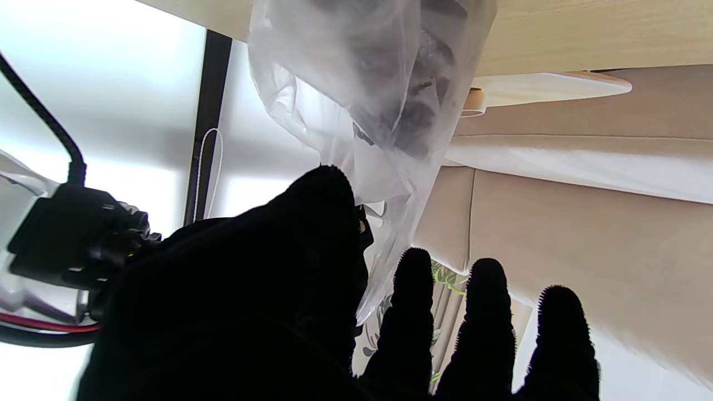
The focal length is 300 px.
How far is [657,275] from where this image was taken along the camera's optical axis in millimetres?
395

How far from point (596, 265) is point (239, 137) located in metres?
0.931

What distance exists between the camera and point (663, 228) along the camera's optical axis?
404 millimetres

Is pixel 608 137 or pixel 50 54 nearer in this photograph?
pixel 608 137

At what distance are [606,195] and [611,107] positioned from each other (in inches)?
5.21

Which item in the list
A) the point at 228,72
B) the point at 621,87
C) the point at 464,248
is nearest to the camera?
the point at 621,87

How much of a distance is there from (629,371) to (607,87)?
0.400m

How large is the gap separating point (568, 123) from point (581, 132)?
25mm

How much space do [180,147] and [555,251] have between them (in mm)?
937

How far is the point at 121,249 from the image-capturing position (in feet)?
0.454

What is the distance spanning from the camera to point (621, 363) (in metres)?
0.406

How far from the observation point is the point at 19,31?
0.590 m

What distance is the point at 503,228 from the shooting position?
0.577 meters

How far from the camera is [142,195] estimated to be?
2.766 feet

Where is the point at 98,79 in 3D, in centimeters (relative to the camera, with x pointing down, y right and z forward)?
(-28.1, -61.4, 69.0)

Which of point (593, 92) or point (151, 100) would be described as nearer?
point (593, 92)

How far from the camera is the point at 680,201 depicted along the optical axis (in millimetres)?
399

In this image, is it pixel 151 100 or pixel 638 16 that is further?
pixel 151 100

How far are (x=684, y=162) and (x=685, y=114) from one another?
65 mm

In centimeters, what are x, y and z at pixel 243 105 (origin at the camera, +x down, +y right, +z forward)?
(-29.1, -36.6, 91.6)

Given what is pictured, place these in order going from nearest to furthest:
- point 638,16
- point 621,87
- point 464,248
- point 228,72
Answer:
point 638,16
point 621,87
point 464,248
point 228,72

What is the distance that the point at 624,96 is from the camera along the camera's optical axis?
439 millimetres

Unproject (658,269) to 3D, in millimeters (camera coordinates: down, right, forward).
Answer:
(90, 388, 395)
